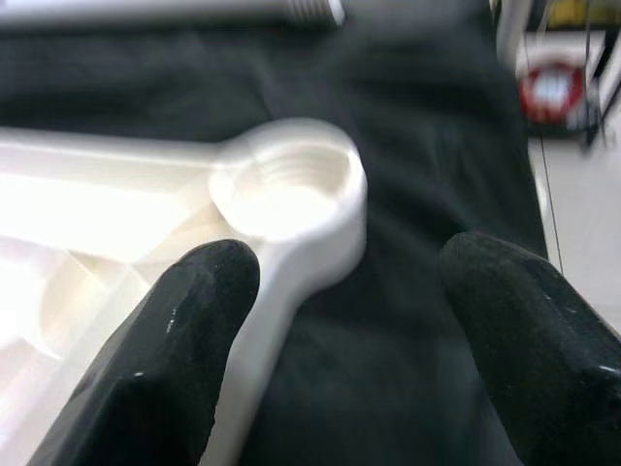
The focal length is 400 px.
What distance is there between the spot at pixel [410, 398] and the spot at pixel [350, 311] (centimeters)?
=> 3.4
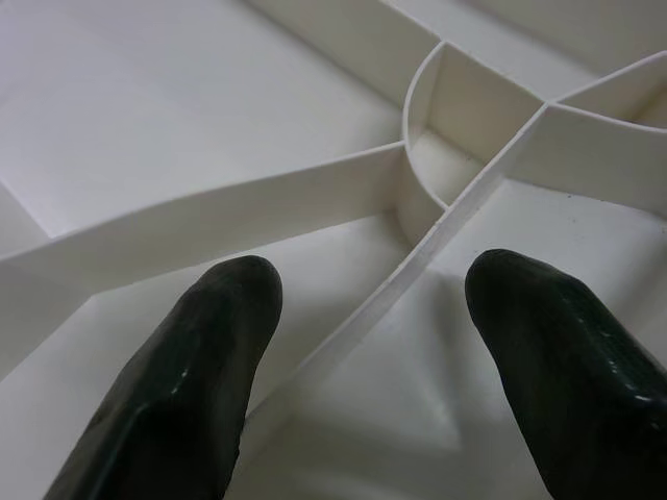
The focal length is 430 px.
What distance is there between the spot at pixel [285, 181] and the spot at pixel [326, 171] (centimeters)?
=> 1.1
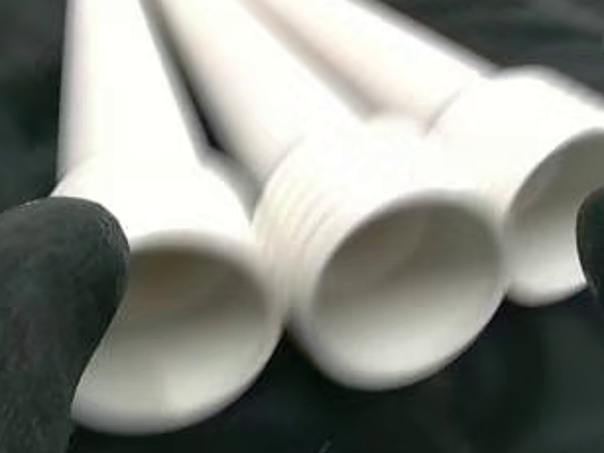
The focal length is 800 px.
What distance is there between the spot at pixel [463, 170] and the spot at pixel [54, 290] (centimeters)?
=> 9.3
